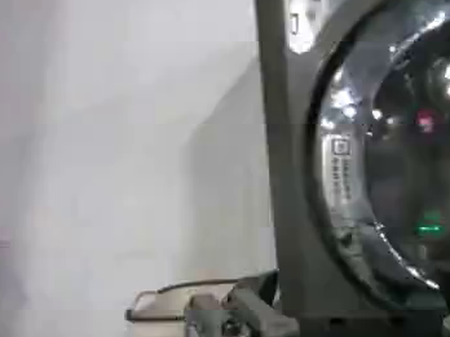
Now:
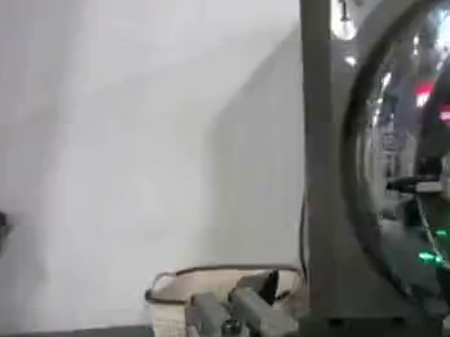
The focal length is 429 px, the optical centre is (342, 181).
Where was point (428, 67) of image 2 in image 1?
[375, 76]
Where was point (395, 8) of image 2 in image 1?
[346, 20]
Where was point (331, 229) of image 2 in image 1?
[296, 235]
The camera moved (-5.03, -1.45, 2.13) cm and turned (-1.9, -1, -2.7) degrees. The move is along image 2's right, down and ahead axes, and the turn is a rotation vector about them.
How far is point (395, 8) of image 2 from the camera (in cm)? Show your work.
Match in image 1: (346, 20)
Lens distortion: small
With the camera's turn undone = (346, 20) rotated by (1.9, 1, 2.7) degrees = (362, 4)
Shift in x = 362 - 395 = -33 px
Pixels from centre = 362 - 342 = 20 px
Depth = (focal length * move right - pixels from centre * move ahead) / shift = (429 * (-5.03) - 20 * 2.13) / (-33) = (-2157.87 - 42.6) / (-33) = -2200.47 / (-33) = 66.7 cm
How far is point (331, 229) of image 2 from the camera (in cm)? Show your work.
Match in image 1: (296, 235)
Lens distortion: small
With the camera's turn undone = (296, 235) rotated by (1.9, 1, 2.7) degrees = (302, 218)
Shift in x = 302 - 331 = -29 px
Pixels from centre = 302 - 342 = -40 px
Depth = (focal length * move right - pixels from centre * move ahead) / shift = (429 * (-5.03) - (-40) * 2.13) / (-29) = (-2157.87 - (-85.2)) / (-29) = -2072.67 / (-29) = 71.5 cm
